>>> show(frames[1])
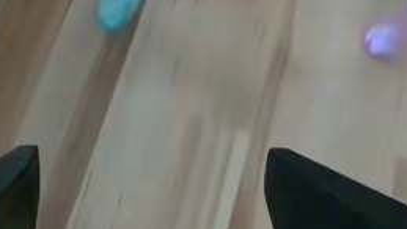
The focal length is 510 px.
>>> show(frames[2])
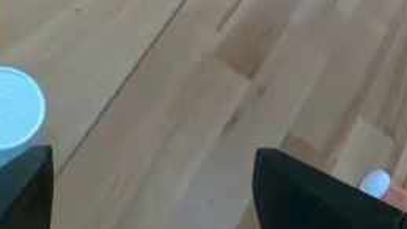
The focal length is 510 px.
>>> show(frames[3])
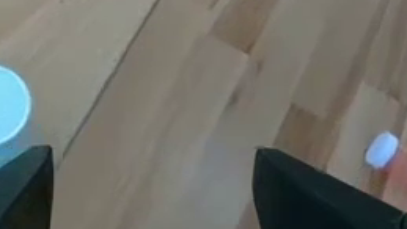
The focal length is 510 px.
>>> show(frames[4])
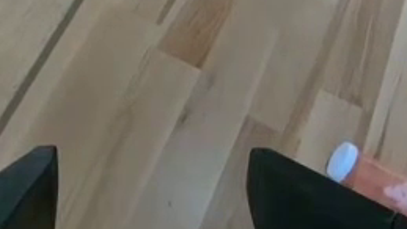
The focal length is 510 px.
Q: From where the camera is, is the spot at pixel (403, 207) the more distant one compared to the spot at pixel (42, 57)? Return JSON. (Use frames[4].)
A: {"estimate": true}
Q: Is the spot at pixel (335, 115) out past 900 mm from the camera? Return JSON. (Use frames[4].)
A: {"estimate": false}
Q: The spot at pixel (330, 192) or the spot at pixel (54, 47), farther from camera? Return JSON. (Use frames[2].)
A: {"estimate": "spot at pixel (54, 47)"}
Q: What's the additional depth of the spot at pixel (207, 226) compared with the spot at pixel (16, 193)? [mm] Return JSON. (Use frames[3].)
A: {"estimate_mm": 280}
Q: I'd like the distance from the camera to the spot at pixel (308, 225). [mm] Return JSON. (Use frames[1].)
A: {"estimate_mm": 93}
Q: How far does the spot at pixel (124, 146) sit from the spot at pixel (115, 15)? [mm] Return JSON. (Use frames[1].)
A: {"estimate_mm": 78}
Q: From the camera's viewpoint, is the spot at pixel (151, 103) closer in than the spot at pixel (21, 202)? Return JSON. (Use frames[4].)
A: {"estimate": false}
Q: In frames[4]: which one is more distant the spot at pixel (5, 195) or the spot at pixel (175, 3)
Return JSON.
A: {"estimate": "spot at pixel (175, 3)"}
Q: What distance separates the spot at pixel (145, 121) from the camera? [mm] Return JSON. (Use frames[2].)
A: {"estimate_mm": 380}
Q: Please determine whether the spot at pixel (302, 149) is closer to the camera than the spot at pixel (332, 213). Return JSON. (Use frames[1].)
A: {"estimate": false}
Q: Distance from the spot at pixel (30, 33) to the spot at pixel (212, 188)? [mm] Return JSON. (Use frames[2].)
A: {"estimate_mm": 200}
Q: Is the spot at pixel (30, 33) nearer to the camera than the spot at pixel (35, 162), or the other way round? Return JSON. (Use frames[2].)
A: {"estimate": "spot at pixel (35, 162)"}
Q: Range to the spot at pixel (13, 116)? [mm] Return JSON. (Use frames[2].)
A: {"estimate_mm": 141}
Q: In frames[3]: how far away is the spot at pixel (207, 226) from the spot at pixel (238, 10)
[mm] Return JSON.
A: {"estimate_mm": 182}
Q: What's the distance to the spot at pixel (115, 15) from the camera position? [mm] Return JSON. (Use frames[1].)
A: {"estimate_mm": 296}
